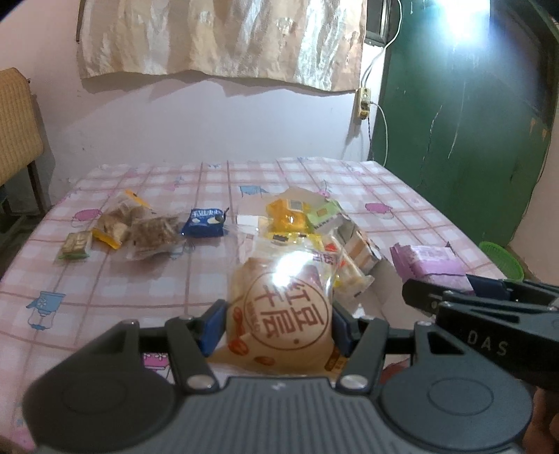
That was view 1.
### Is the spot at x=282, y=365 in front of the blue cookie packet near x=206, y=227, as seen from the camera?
yep

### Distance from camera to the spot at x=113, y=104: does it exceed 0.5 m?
yep

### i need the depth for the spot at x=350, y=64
0.947 m

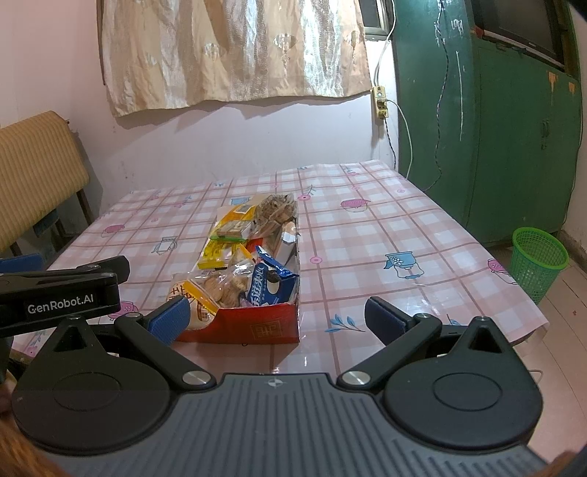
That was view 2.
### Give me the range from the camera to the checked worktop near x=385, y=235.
0.438 m

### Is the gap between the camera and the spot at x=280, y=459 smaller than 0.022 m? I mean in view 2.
nope

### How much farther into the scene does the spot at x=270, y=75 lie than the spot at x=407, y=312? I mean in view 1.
0.654 m

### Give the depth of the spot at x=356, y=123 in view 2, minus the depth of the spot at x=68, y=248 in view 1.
0.899 m

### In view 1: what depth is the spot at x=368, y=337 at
0.086 m

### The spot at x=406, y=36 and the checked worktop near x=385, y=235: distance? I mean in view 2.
0.983 m

